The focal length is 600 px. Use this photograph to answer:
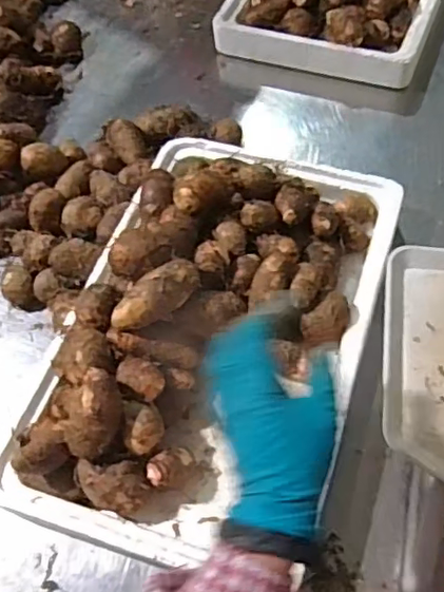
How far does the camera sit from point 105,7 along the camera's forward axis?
1017mm

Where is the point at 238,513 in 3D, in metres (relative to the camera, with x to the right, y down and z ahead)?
(0.010, 0.125, 0.338)

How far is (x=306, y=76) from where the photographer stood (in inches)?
34.02

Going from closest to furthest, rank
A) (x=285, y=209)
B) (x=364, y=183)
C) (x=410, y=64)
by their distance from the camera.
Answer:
(x=285, y=209)
(x=364, y=183)
(x=410, y=64)

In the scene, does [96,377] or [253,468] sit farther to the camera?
[96,377]

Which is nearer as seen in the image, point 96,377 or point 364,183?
point 96,377

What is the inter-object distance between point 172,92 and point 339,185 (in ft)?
1.06

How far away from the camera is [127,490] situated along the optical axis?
510mm

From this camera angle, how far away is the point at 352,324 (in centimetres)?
59.7

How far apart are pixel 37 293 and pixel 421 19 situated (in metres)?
0.65

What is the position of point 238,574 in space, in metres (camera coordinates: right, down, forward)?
(0.009, 0.147, 0.310)

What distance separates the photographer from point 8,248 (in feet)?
2.39

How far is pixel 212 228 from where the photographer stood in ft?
1.98

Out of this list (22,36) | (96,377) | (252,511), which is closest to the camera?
(252,511)

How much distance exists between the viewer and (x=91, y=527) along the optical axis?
500 millimetres

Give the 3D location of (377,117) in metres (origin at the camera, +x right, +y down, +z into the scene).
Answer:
(0.216, -0.247, 0.822)

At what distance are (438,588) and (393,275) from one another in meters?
0.26

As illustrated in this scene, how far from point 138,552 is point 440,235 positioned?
48.0 cm

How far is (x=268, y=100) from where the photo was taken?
2.810 ft

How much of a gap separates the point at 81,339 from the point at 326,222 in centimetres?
27.7

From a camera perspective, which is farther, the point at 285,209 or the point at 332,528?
the point at 285,209

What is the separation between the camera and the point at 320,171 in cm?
71.7

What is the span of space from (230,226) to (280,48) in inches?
15.42
